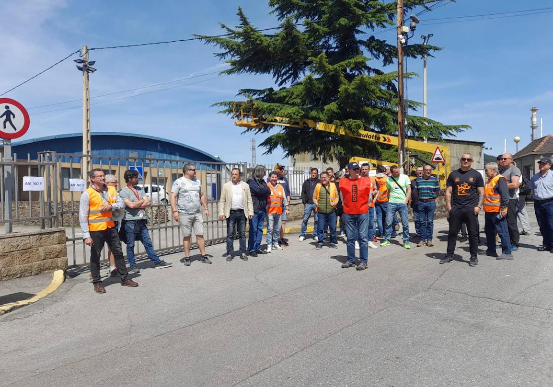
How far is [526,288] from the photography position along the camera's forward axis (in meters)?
5.65

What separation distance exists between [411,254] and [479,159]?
141 ft

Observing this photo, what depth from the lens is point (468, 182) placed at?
7.11 meters

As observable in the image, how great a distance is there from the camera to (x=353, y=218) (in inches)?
283

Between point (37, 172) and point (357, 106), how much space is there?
14268 mm

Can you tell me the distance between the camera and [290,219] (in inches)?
567

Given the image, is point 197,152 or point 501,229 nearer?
point 501,229

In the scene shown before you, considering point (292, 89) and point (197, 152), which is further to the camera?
point (197, 152)

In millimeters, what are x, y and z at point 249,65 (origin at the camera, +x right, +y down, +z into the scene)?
(-1386, -6699, 20909)

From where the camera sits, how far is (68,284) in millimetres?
6458

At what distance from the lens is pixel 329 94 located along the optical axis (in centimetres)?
1945

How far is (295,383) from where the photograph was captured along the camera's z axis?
3.16 meters

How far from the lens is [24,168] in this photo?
22.0ft

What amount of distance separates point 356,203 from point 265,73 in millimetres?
15879

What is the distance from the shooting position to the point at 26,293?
581 centimetres

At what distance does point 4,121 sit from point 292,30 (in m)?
15.0

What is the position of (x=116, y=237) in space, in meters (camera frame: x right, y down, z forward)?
(-2.45, 0.67, 6.15)

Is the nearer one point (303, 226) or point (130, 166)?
point (130, 166)

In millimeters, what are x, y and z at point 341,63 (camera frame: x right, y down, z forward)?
(2942, -5868, 18103)

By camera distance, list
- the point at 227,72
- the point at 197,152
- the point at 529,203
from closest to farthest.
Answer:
the point at 227,72 → the point at 529,203 → the point at 197,152

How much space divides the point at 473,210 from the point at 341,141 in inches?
481

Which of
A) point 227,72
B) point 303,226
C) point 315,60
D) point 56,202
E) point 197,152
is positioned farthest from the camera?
point 197,152

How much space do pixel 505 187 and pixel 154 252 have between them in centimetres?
675
